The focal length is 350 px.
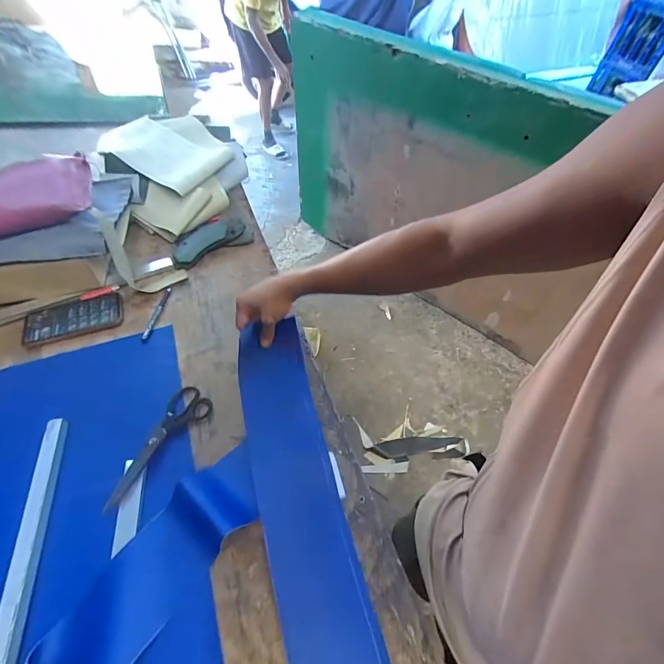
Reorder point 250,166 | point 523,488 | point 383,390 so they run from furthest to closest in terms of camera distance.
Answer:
point 250,166 > point 383,390 > point 523,488

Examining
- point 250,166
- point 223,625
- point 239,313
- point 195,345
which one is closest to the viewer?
point 223,625

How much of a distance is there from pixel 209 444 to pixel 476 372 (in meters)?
1.428

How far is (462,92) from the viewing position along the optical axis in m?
1.157

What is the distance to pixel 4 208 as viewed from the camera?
1.993 feet

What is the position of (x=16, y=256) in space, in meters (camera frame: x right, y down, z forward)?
(-0.555, -0.132, 0.618)

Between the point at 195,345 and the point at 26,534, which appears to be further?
the point at 195,345

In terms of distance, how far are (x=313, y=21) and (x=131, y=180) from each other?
1.140 meters

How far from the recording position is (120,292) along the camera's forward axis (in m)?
0.707

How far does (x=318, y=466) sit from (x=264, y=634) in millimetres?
202

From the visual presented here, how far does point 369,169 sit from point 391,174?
0.102 m

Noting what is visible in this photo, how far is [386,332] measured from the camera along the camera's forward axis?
5.731 ft

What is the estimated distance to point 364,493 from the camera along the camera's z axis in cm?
51.5

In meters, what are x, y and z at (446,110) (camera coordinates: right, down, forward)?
(0.399, -0.772, 1.226)

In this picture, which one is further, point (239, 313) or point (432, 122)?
point (432, 122)

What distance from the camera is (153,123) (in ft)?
3.069

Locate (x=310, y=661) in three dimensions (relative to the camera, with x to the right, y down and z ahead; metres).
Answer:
(-0.025, 0.391, 0.417)

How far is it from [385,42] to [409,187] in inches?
19.96

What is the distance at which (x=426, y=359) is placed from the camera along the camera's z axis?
5.539 feet

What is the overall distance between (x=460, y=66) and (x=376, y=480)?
1471 millimetres

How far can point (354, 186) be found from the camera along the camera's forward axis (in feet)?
5.771

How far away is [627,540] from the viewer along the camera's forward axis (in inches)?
7.85
